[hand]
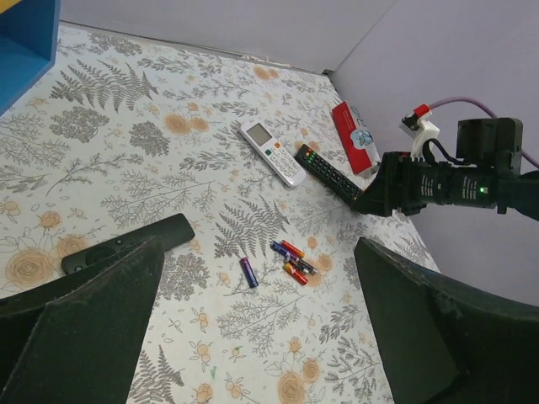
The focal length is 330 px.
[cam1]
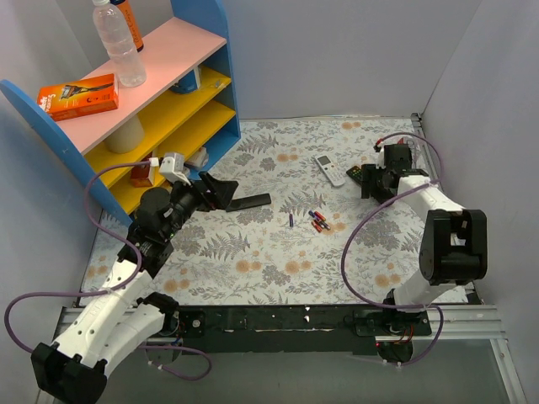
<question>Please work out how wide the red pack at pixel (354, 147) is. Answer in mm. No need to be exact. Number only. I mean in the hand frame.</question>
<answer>65</answer>
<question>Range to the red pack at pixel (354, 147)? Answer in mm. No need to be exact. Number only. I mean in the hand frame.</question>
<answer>741</answer>
